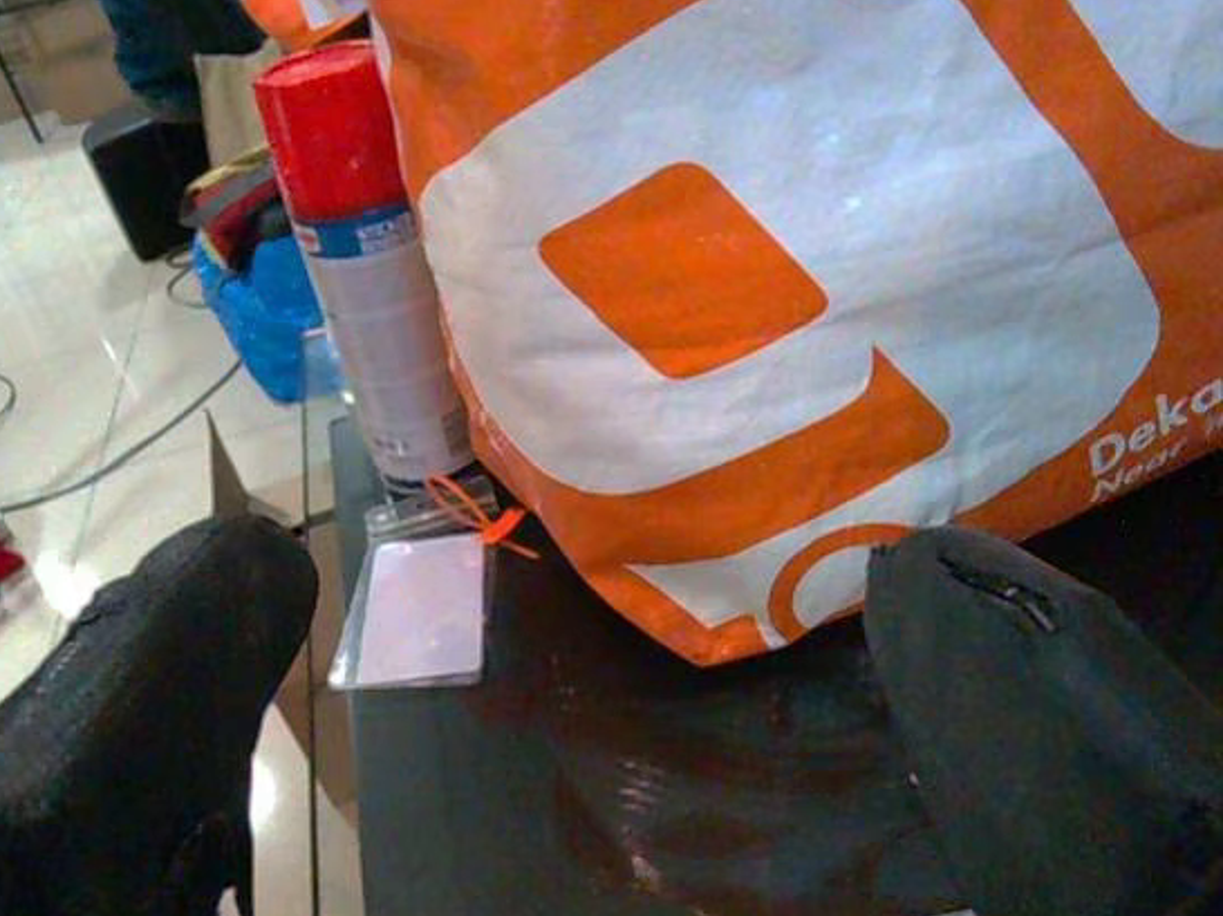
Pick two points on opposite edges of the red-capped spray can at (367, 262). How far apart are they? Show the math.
Physical size ≈ 18.2 cm
Edge pixels: (308, 53), (427, 473)
Size in the image = √((427 - 308)² + (473 - 53)²) = 437 px
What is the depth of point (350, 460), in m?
0.465
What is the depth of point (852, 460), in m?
0.275
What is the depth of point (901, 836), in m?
0.275
